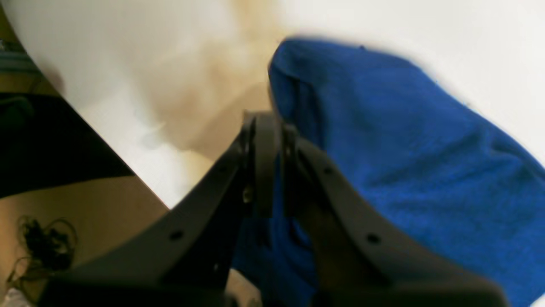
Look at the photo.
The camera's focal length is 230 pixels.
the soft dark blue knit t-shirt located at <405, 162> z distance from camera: 5.6 in.
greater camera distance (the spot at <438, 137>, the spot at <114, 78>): The spot at <114, 78>.
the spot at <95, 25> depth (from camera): 9.3 in.
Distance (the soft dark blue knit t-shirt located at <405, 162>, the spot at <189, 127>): 7.0 in.
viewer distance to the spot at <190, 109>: 8.4 in.
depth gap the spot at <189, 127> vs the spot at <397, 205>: 2.7 in.
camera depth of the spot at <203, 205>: 2.7 in.
